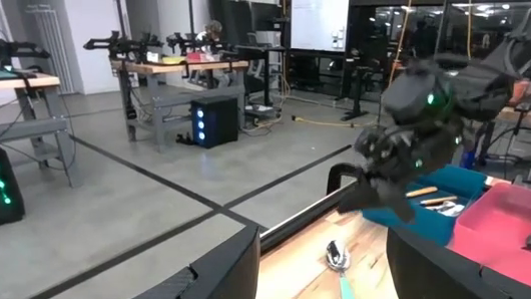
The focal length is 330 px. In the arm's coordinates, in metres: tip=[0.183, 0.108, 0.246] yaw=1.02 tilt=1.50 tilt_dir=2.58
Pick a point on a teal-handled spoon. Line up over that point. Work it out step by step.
Teal-handled spoon: at (338, 256)
Going straight down, the gripper lands: below the picture
Gap right in the picture ~ 0.071 m
Gap up in the picture ~ 0.323 m
Picture right, in the arm's axes = (cos(yaw), sin(yaw)) = (cos(1.02), sin(1.02)) = (0.523, 0.852)
Picture up, in the arm's axes = (-sin(yaw), cos(yaw)) = (-0.852, 0.523)
Move = gap right * picture right + gap up * picture up = 0.071 * (0.523, 0.852) + 0.323 * (-0.852, 0.523) = (-0.238, 0.229) m
Goal = tip + move = (0.183, 0.108) + (-0.238, 0.229) = (-0.055, 0.337) m
Distance to move = sqrt((-0.238)**2 + 0.229**2) = 0.330 m
Already lined up (within 0.02 m)? 0.330 >= 0.02, so no
